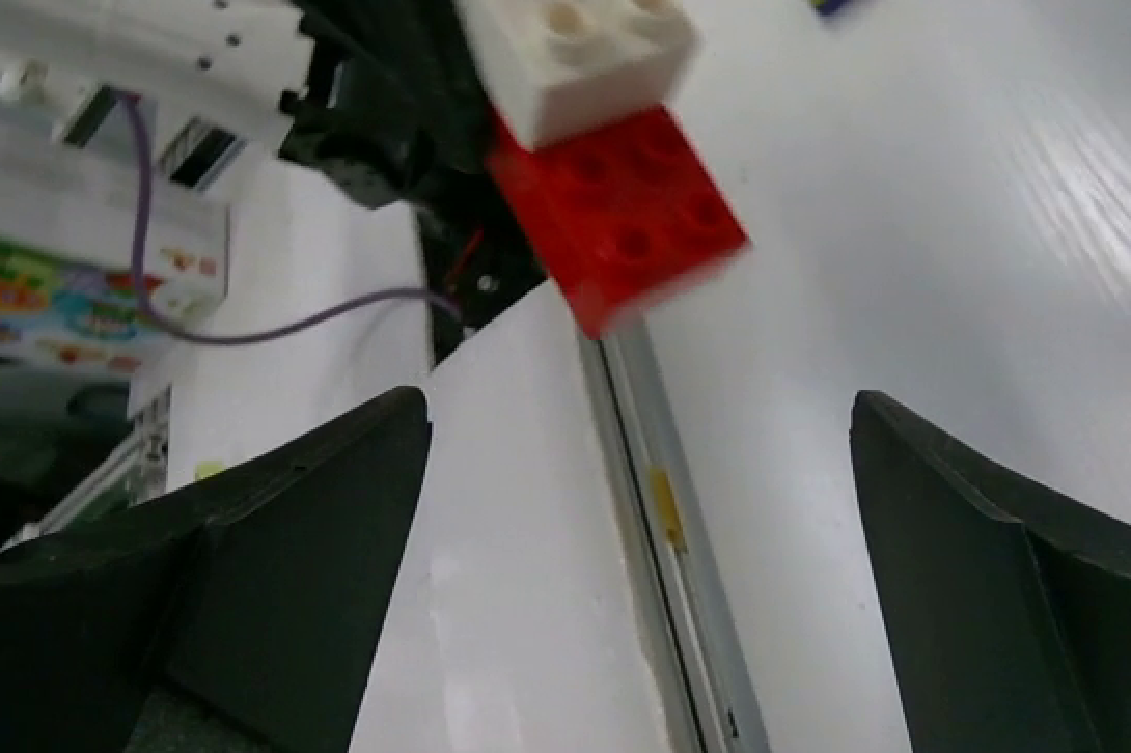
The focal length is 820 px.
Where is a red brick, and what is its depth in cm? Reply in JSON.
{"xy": [619, 235], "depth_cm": 14.1}
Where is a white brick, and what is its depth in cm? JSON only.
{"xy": [567, 7], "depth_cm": 13.2}
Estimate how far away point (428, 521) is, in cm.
50.2
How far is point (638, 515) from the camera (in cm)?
40.9
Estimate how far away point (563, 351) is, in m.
0.469
